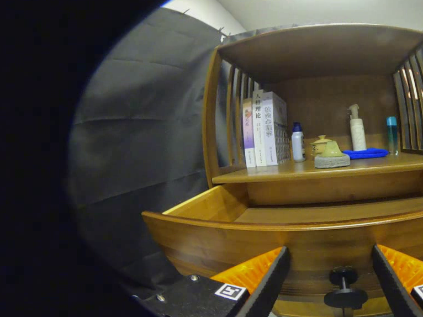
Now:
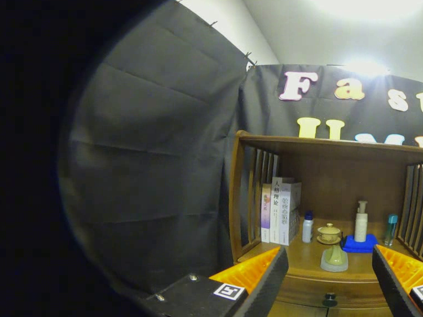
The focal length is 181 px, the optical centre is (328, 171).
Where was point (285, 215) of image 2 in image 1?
[269, 126]
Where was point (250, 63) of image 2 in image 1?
[224, 35]
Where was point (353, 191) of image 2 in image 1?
[342, 105]
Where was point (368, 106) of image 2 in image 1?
hidden
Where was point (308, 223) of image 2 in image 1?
[297, 135]
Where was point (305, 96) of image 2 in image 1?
hidden
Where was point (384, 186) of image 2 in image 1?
[374, 96]
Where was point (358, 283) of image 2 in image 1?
[369, 171]
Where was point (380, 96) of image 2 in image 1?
hidden
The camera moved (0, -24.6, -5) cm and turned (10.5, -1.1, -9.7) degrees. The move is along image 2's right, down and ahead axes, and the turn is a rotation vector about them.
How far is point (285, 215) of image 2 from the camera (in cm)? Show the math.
In image 1: (269, 126)
Lens distortion: too large to triangulate
Estimated depth ~ 56.0 cm
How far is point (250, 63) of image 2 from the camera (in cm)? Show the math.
In image 1: (224, 35)
Lens distortion: too large to triangulate
Estimated depth ~ 128.9 cm
